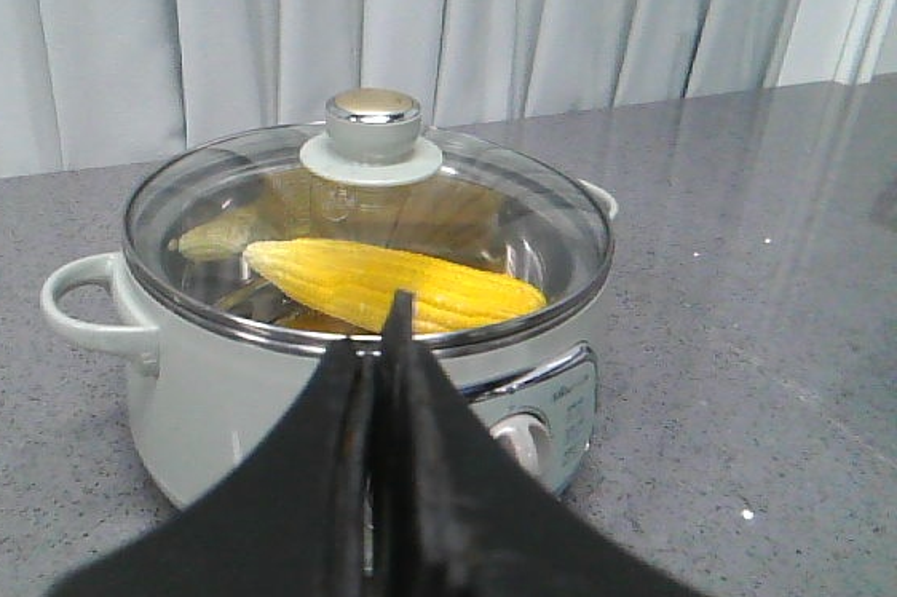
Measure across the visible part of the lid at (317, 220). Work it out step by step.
Physical size ≈ 23.2 cm
Opposite edges: (125, 219), (608, 223)
Size in pixels = sqrt((608 - 125)^2 + (223 - 219)^2) = 483 px
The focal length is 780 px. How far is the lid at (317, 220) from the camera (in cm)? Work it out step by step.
Depth = focal length * physical size / size in pixels = 780 * 23.2 / 483 = 37.5 cm
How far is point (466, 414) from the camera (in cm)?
9.6
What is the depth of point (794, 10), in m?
1.08
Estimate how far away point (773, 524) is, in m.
0.40
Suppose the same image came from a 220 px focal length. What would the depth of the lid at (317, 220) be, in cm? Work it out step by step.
Depth = focal length * physical size / size in pixels = 220 * 23.2 / 483 = 10.6 cm
